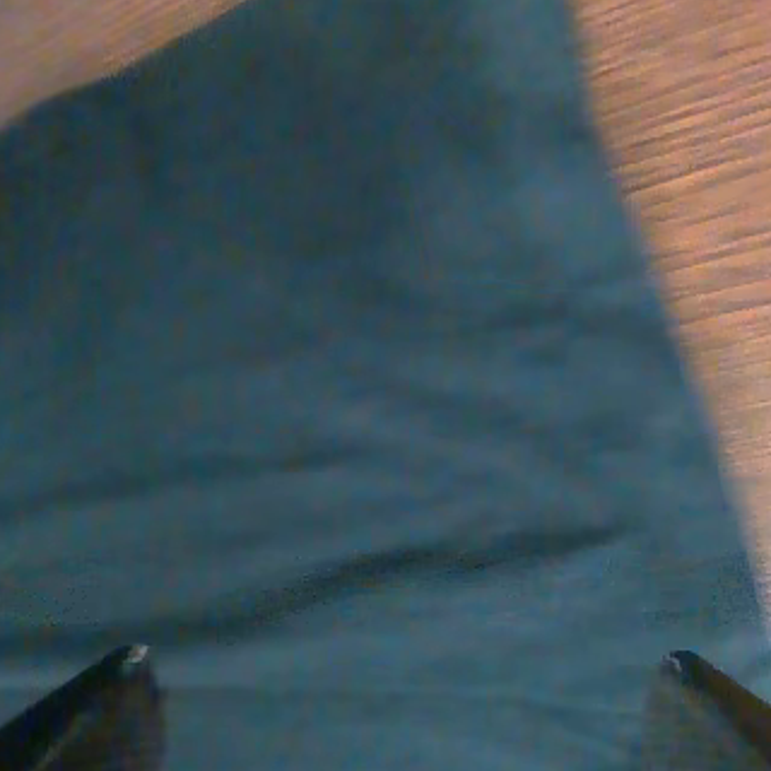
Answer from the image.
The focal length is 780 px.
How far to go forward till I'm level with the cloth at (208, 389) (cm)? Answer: 14.2
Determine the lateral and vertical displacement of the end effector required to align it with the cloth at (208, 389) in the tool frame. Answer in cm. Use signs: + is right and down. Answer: (-5.9, 2.2)
